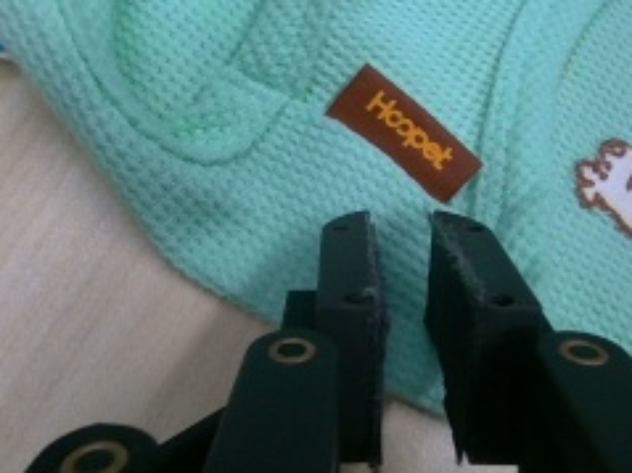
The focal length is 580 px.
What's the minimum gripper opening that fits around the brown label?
I'd say 1.1 centimeters.
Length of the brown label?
Around 2.6 centimeters long.
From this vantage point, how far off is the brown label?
10.1 centimeters, roughly.
